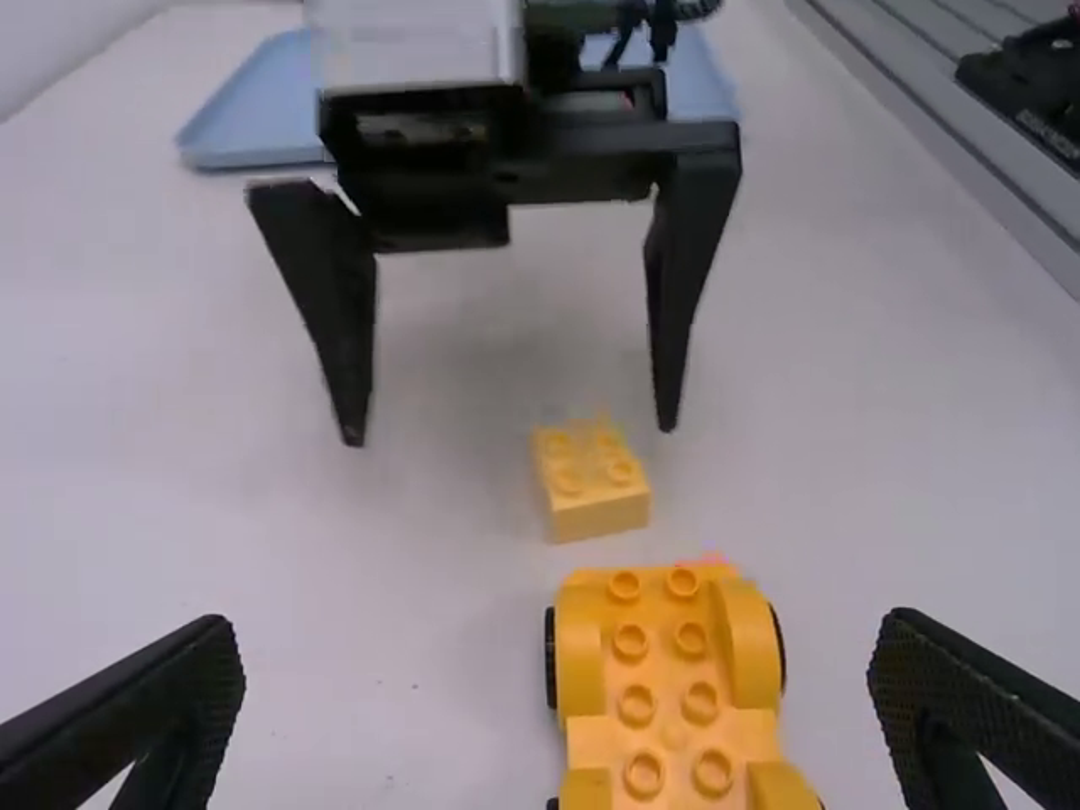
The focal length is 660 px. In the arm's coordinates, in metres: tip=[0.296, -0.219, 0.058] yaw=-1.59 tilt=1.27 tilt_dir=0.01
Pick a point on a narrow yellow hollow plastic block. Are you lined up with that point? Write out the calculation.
Narrow yellow hollow plastic block: at (594, 481)
Going straight down, the gripper lands at: (590, 802)
Offset right in the image ≈ 0.004 m
Offset up in the image ≈ 0.097 m
Image right, in the arm's axes = (cos(yaw), sin(yaw)) = (cos(-1.59), sin(-1.59)) = (-0.019, -1.000)
Image up, in the arm's axes = (-sin(yaw), cos(yaw)) = (1.000, -0.019)
Move = offset right × image right + offset up × image up = 0.004 × (-0.019, -1.000) + 0.097 × (1.000, -0.019) = (0.097, -0.006) m
Goal = tip + move = (0.296, -0.219) + (0.097, -0.006) = (0.393, -0.225) m
Length of the move = √(0.097² + (-0.006)²) = 0.097 m
Lined up (within 0.02 m)? 0.097 ≥ 0.02, so no
